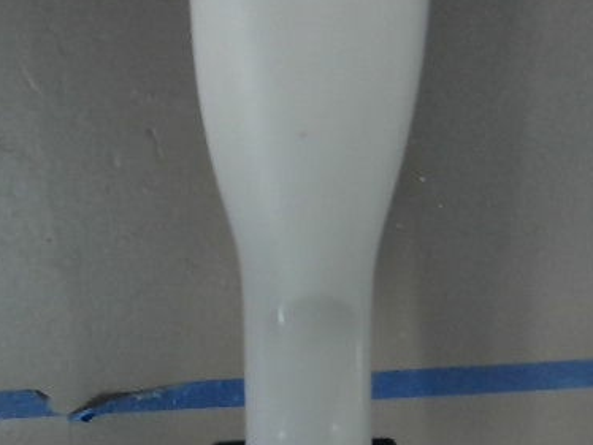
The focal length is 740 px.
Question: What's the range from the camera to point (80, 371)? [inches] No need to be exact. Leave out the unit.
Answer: 8

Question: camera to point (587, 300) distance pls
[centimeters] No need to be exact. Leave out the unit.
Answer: 21

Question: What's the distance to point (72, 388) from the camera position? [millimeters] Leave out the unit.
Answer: 207

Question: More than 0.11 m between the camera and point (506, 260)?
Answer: yes

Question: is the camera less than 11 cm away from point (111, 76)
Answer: no

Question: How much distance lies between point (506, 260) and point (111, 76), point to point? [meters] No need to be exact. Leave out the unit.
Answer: 0.11

